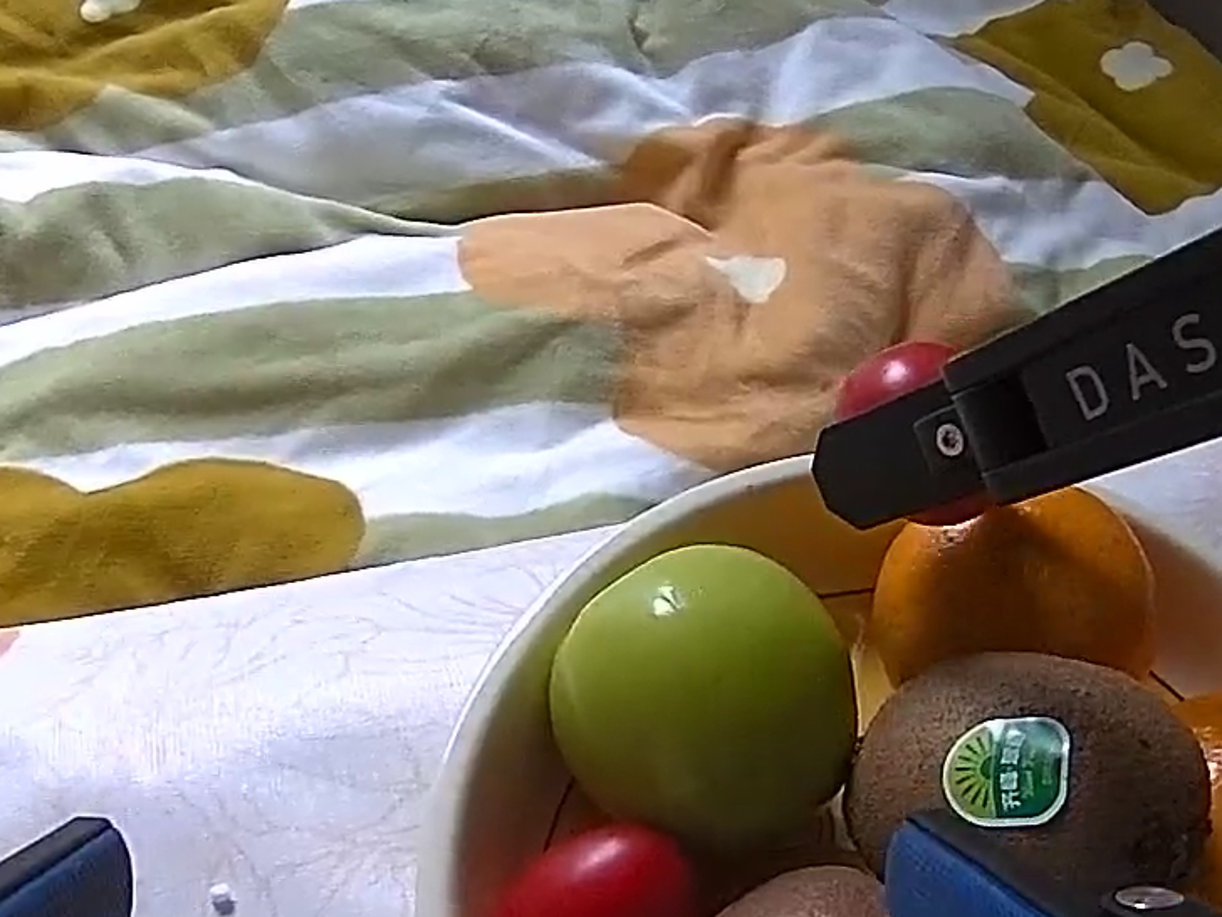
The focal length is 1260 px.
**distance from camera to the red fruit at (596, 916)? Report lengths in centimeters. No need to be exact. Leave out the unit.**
20

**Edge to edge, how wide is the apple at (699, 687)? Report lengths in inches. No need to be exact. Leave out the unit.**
2

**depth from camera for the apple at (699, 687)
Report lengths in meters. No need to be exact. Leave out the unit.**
0.21

